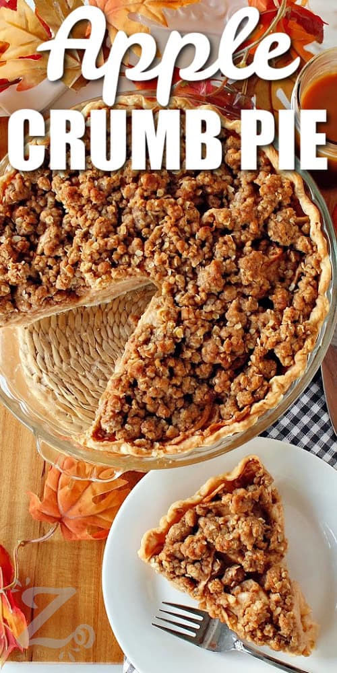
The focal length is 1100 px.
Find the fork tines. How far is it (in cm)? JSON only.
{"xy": [187, 617], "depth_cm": 76.1}
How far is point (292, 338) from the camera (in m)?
0.653
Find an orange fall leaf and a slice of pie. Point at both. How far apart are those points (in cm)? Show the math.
Orange fall leaf: pixel (80, 500), depth ≈ 80.9 cm
Slice of pie: pixel (235, 558), depth ≈ 73.2 cm
Offset in the image plane ≈ 11.3 cm
Depth offset = 80.9 - 73.2 = 7.7 cm
Straight-line distance = √(offset in the image plane² + depth offset²) = √(11.3² + 7.7²) = 13.7 cm
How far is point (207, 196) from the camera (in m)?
0.675
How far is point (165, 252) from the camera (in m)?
0.662
